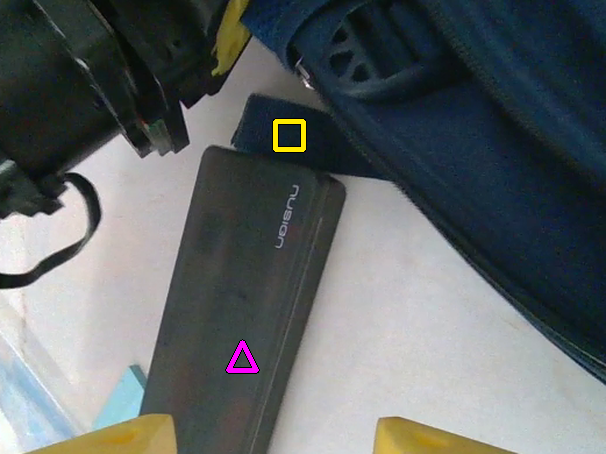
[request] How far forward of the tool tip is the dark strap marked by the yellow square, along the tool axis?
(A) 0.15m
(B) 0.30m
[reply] (A) 0.15m
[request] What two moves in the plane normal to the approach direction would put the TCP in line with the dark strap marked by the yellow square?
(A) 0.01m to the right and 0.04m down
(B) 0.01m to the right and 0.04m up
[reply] (B) 0.01m to the right and 0.04m up
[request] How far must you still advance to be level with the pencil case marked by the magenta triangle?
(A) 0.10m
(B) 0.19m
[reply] (A) 0.10m
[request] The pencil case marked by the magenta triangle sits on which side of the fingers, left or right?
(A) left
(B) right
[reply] (A) left
